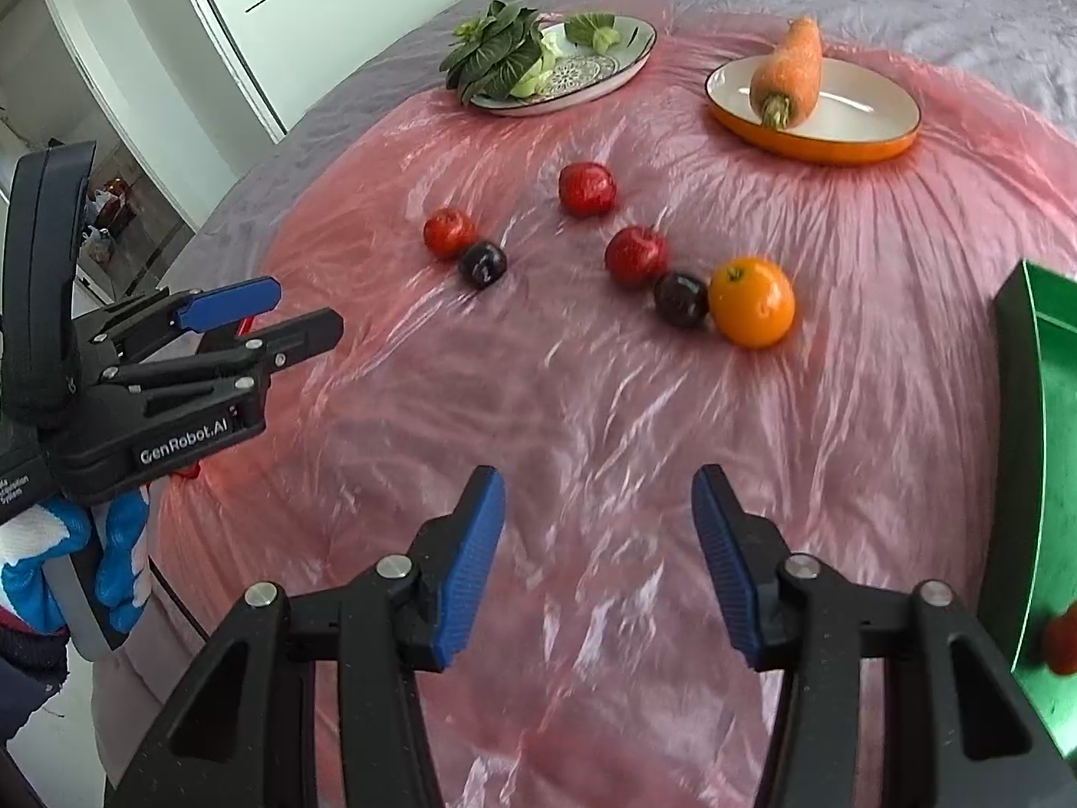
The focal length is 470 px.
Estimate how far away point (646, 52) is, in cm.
35.5
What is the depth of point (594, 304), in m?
0.241
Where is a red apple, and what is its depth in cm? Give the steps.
Pixel: (634, 255)
Edges: (604, 257), (667, 257)
Apparent size = 667 - 604 = 63 px
Real size: about 3.2 cm
Depth = focal length * real size / apparent size = 470 * 3.2 / 63 = 23.9 cm
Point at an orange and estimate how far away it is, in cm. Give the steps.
Pixel: (749, 291)
Edges: (751, 257), (751, 347)
Apparent size = 347 - 257 = 90 px
Real size: about 4.0 cm
Depth = focal length * real size / apparent size = 470 * 4.0 / 90 = 20.9 cm
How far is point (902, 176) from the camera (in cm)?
24.8
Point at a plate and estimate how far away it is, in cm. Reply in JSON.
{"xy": [864, 120], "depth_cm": 28.0}
